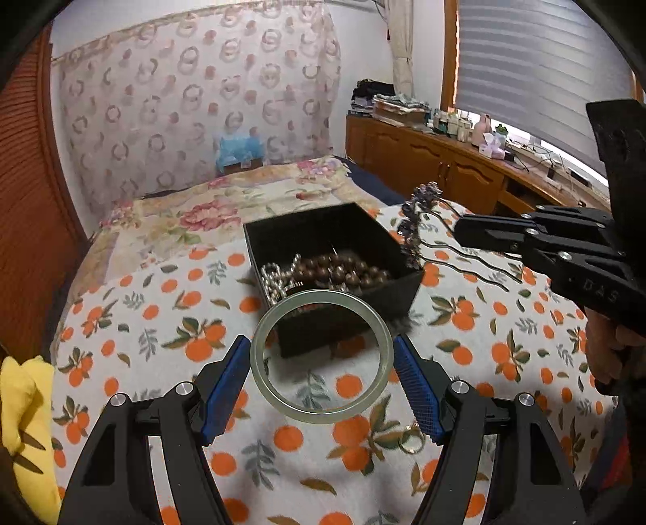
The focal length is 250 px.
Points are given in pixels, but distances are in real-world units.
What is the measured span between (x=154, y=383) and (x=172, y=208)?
43.58 inches

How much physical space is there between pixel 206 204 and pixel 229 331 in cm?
100.6

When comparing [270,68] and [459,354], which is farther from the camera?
[270,68]

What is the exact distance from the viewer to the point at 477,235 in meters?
0.125

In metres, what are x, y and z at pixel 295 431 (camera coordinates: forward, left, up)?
(0.151, 0.020, -0.112)

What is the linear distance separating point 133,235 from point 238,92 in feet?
4.534

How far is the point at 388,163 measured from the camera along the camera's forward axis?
1.716m

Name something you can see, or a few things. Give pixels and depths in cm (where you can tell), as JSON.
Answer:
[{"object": "orange-print bedspread", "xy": [141, 323], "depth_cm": 20.9}, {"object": "wooden dresser", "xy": [444, 170], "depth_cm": 127.4}, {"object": "black jewelry box", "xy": [384, 238], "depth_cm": 23.9}, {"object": "pale green jade bangle", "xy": [259, 355]}, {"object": "yellow cloth", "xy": [20, 404]}, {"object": "silver chain", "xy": [275, 279]}]

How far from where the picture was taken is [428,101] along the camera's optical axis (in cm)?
152.5

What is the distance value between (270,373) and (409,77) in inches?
89.14

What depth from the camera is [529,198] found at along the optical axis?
0.906m

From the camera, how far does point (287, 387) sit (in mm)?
178

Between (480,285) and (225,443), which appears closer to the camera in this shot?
(225,443)

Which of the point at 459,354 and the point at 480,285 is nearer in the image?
the point at 459,354

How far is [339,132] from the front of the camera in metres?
2.010

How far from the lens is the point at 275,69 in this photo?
1.414m

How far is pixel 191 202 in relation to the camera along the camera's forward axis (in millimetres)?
1045

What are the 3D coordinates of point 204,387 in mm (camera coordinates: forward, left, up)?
(76, 43, -41)
